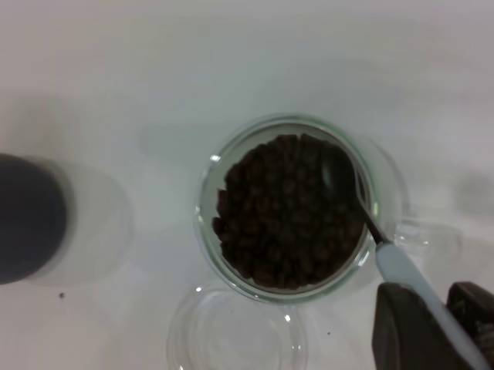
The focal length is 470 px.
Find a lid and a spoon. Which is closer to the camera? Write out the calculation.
Lid: at (221, 331), depth ≈ 30.0 cm
Spoon: at (340, 176), depth ≈ 21.3 cm
Compare the depths: 21.3 < 30.0
Closer: spoon
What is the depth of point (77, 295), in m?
0.34
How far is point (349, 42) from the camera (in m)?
0.29
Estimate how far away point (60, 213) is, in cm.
33.6
